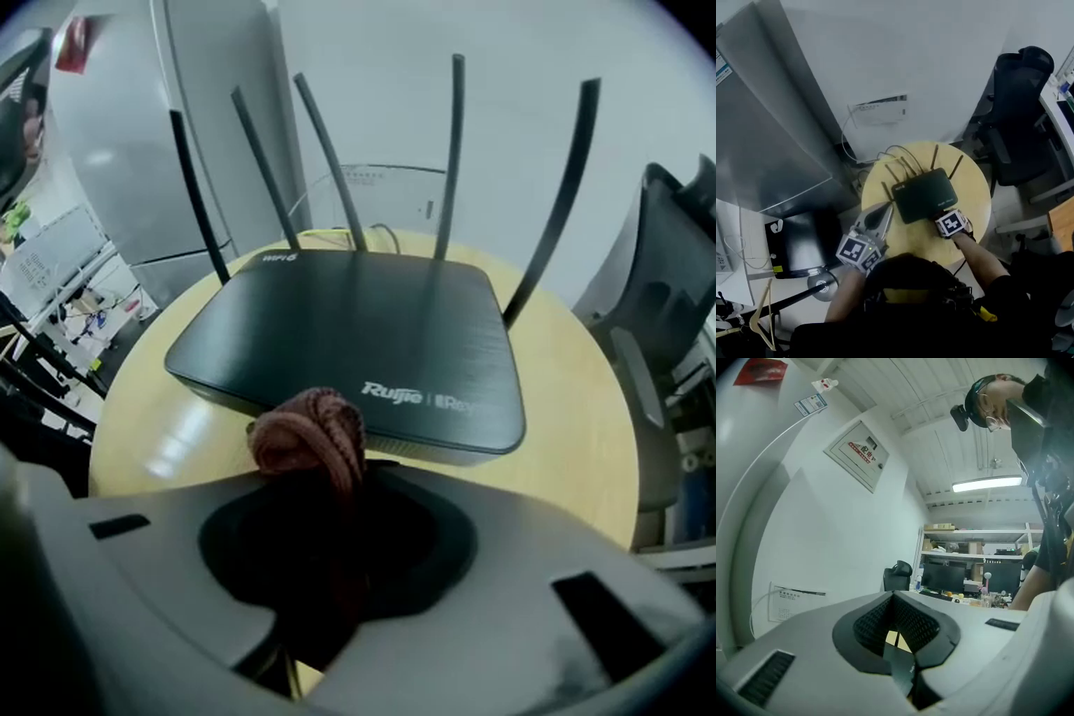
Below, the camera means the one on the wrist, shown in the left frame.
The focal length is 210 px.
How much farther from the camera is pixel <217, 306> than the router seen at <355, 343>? 0.027 m
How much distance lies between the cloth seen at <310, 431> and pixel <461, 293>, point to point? 0.149 m
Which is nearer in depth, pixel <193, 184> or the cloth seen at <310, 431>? The cloth seen at <310, 431>
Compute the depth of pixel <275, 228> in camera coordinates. 0.625 m
